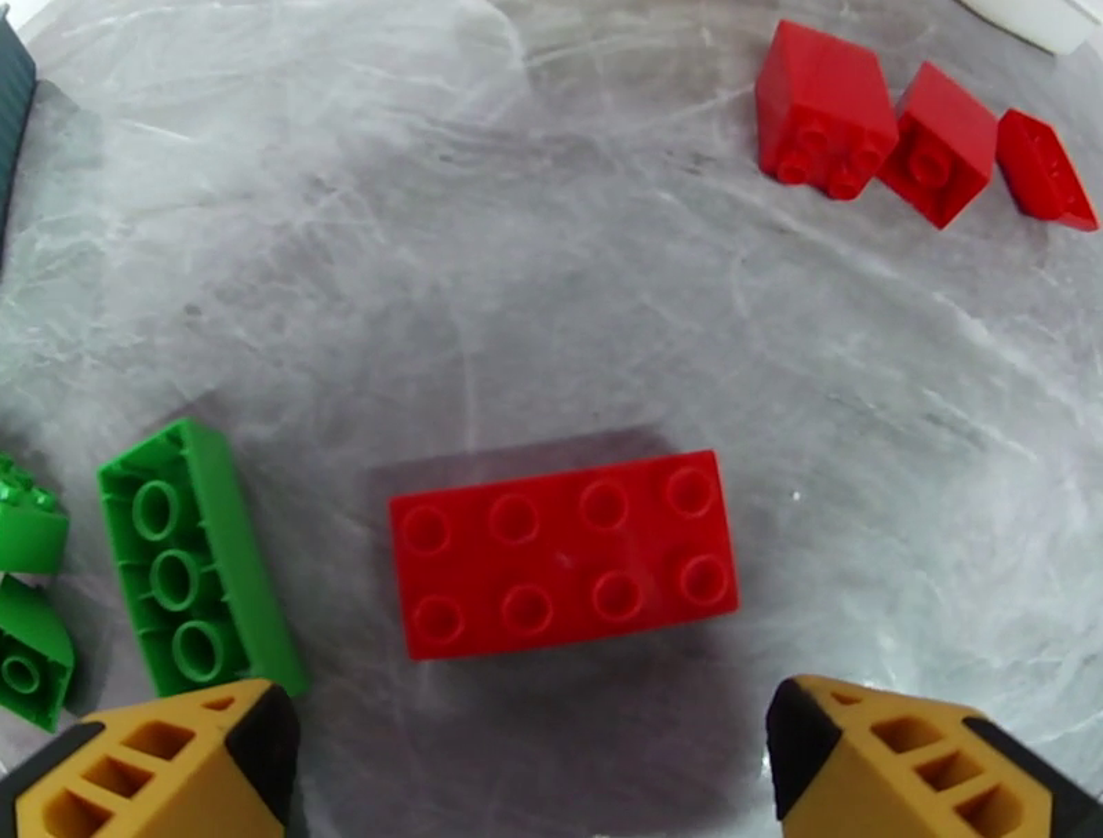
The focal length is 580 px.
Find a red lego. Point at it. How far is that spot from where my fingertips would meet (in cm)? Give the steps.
Where the fingertips would meet: at (549, 716), depth: about 9.0 cm
Red lego: at (592, 554), depth: about 10.3 cm
Forward = object depth - fingertip depth = 10.3 - 9.0 = 1.3 cm
Right of the fingertips: about 0.8 cm
Down from the fingertips: about -2.6 cm
Total distance = sqrt(forward^2 + right^2 + down^2) = sqrt(1.3^2 + 0.8^2 + (-2.6)^2) = 3.0 cm
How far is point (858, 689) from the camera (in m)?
0.08
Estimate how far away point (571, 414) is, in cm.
12.9
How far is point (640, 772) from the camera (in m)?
0.11
